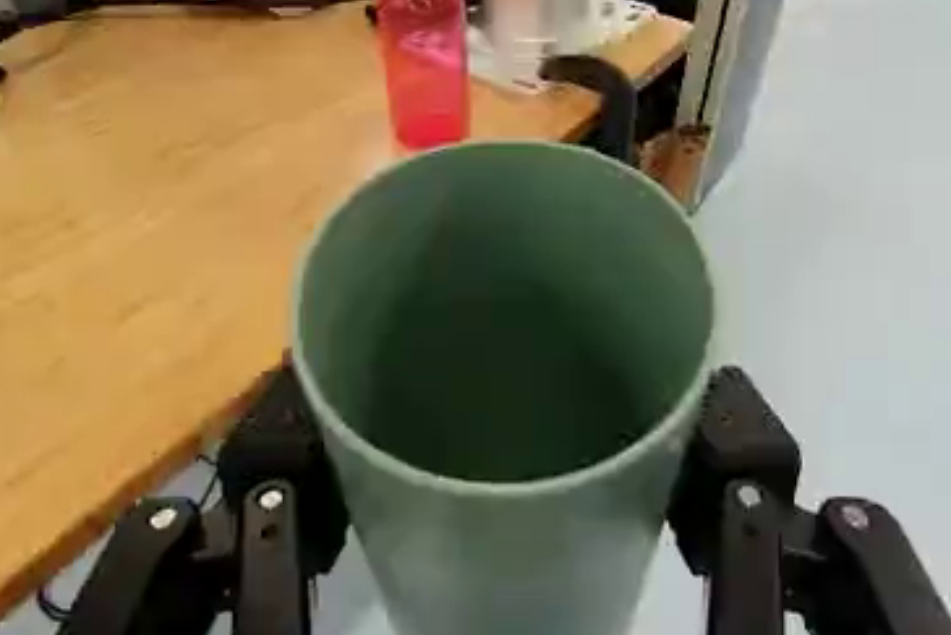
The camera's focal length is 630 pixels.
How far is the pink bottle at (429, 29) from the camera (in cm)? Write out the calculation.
True size ≈ 6.4 cm
Edges: (380, 42), (464, 20)
Size in pixels = √((464 - 380)² + (42 - 20)²) = 87 px
Distance = focal length · true size / size in pixels = 630 · 6.4 / 87 = 46.3 cm
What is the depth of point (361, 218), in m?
0.125
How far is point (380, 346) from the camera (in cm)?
14.7
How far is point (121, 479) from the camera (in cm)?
30.2
